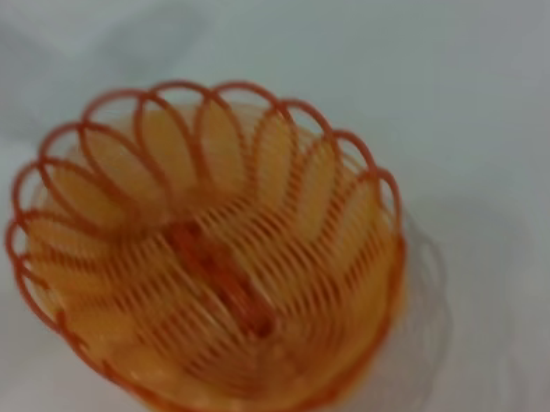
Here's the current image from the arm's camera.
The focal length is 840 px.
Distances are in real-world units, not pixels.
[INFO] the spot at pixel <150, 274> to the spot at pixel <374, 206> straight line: 98mm.
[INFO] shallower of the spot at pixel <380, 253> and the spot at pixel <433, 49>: The spot at pixel <380, 253>.
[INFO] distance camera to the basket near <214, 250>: 350mm.
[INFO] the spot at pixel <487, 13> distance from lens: 478mm.
